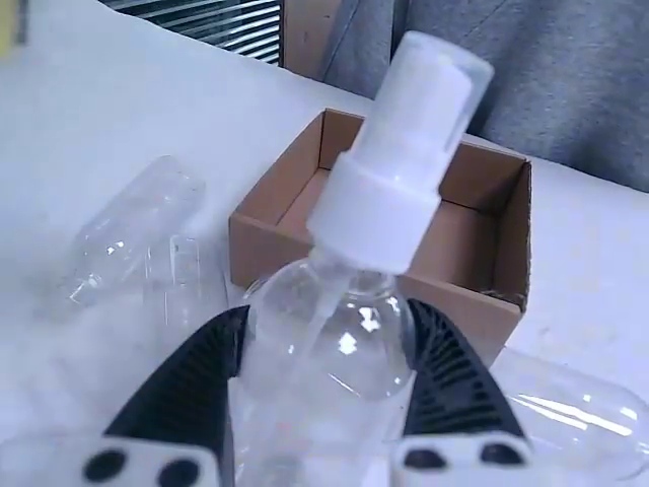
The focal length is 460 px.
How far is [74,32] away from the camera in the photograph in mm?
517

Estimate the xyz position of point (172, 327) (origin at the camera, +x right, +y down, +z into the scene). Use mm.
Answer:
(-86, 44, 244)

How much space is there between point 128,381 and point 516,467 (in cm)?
19.7

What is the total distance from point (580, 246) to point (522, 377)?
0.455ft

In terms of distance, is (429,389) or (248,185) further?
(248,185)

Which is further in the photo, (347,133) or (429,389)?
(347,133)

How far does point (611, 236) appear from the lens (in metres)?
0.347

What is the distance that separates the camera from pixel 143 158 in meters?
0.353

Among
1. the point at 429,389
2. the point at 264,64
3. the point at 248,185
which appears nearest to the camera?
the point at 429,389

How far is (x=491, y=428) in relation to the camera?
80mm

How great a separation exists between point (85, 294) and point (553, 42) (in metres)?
0.387

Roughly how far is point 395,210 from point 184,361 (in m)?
0.055

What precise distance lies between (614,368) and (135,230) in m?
0.297

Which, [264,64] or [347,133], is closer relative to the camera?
[347,133]

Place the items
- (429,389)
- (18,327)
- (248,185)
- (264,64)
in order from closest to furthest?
(429,389), (18,327), (248,185), (264,64)

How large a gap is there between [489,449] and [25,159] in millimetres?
376

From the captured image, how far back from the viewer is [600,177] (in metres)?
0.413

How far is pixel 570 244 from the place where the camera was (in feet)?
1.100

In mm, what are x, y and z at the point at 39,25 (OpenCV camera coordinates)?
(-339, -250, 522)

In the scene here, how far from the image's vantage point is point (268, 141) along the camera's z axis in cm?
39.3

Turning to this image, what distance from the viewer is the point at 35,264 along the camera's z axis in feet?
0.869

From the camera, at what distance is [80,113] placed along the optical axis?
0.391 meters

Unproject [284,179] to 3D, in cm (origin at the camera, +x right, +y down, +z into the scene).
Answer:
(-3.4, -4.3, 30.7)
